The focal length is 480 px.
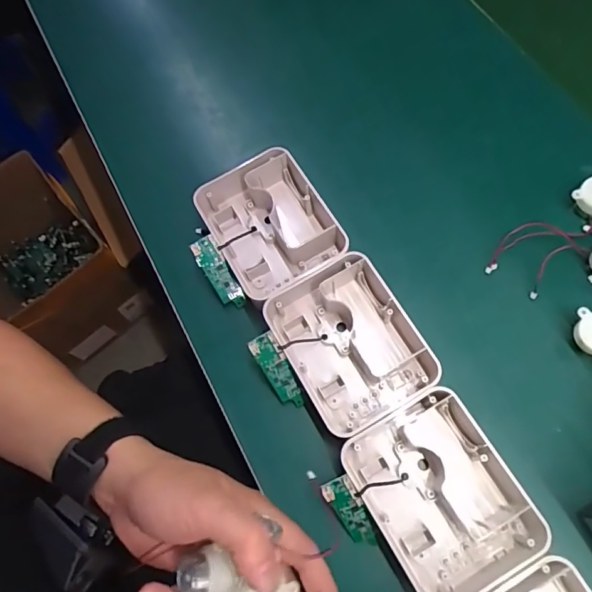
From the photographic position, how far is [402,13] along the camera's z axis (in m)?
0.702

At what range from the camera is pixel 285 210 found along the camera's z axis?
49.4cm

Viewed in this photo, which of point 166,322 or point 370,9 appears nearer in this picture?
point 370,9

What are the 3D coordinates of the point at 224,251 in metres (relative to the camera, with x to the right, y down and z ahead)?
(-0.062, -0.039, 0.422)

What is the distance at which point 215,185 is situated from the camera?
18.19 inches

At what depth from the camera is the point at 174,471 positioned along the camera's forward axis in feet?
0.969

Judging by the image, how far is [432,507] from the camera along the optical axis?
14.52 inches

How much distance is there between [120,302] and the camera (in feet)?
3.568

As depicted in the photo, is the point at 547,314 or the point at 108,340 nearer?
the point at 547,314

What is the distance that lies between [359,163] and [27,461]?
88.8 cm

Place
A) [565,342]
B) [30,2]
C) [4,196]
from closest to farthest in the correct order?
1. [565,342]
2. [30,2]
3. [4,196]

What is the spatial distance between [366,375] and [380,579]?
0.168m

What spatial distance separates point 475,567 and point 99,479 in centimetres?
27.2

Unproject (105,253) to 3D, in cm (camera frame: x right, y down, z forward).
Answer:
(-38.1, -8.5, 96.8)

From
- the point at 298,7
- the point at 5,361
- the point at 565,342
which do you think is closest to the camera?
the point at 5,361

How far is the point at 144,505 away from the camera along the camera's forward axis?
0.905ft

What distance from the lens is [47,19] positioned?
646mm

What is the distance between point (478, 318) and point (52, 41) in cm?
64.2

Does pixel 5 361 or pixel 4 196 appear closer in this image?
pixel 5 361

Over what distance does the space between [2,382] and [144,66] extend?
0.533 metres

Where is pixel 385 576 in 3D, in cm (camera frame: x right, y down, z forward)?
(7.4, 23.1, 40.0)

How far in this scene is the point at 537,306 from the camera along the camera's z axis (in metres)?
0.418

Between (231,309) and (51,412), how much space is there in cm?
16.9
